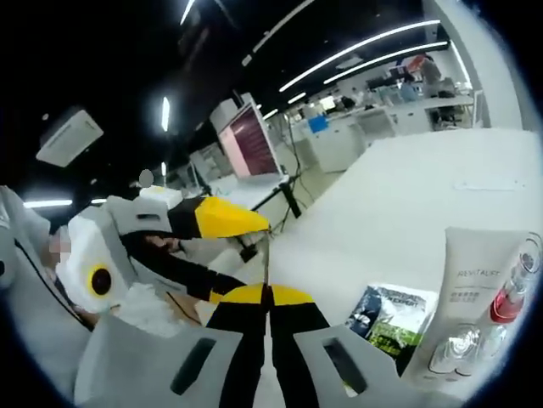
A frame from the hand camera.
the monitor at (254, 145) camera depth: 53.0 cm
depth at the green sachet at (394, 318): 15.8 cm
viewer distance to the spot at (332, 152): 253.4 cm
